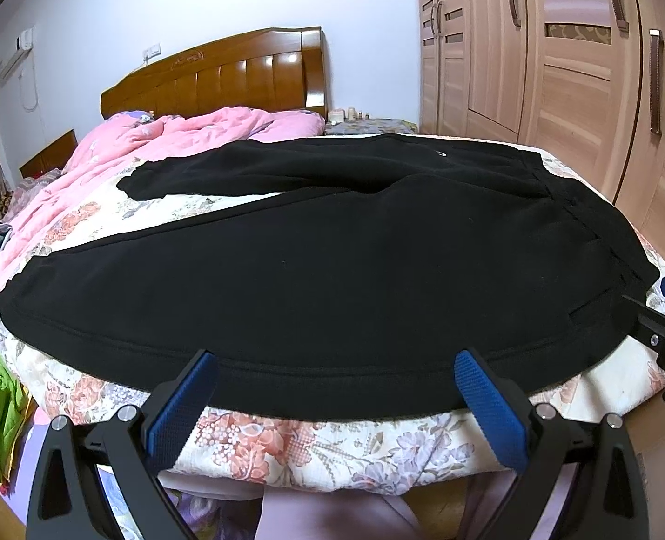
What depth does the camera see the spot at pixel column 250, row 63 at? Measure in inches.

approx. 53in

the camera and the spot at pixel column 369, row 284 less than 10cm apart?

no

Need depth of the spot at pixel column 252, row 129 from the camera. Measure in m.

approx. 1.16m

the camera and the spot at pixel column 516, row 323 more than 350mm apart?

no

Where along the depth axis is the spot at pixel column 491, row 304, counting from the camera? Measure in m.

approx. 0.18m

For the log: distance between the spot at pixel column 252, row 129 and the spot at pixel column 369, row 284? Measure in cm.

approx. 122cm

